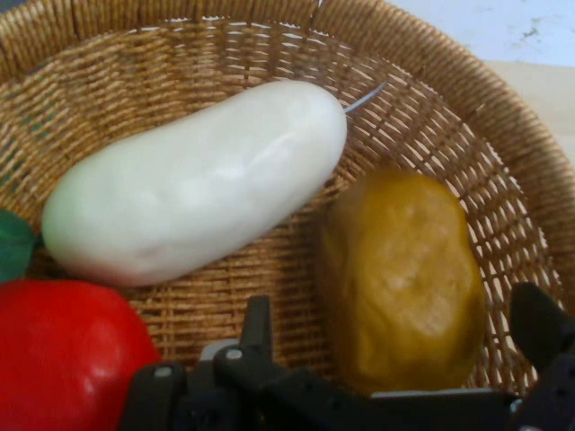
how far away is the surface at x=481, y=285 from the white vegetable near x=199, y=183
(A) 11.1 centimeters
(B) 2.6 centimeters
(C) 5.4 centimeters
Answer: (A)
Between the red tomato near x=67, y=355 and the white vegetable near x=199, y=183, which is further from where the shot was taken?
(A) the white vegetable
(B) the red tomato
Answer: (A)
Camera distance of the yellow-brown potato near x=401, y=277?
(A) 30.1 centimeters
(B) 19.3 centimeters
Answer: (B)
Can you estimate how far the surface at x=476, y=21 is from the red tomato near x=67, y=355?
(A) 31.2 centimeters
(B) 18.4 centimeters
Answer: (A)
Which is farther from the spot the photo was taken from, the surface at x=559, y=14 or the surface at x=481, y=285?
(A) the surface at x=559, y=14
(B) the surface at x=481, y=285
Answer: (A)
